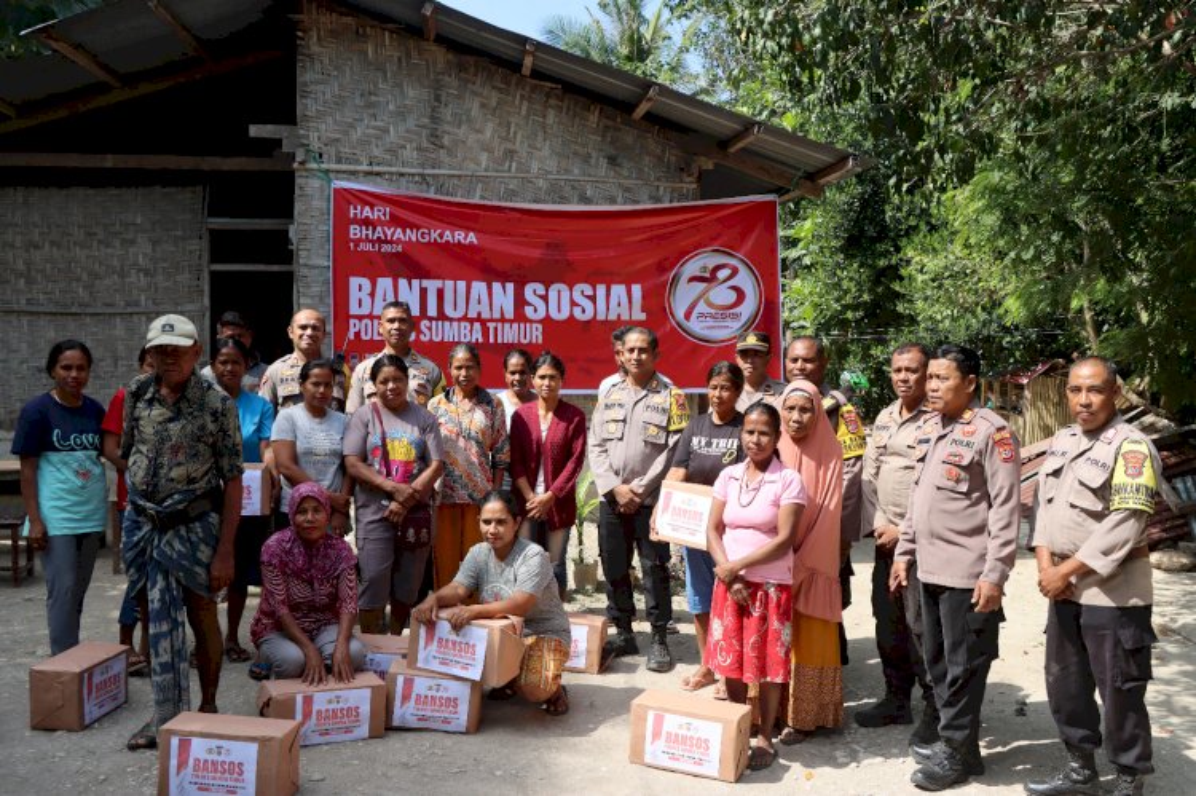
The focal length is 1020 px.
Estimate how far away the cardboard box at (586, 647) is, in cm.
561.3
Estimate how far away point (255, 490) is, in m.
5.445
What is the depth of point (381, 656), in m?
5.000
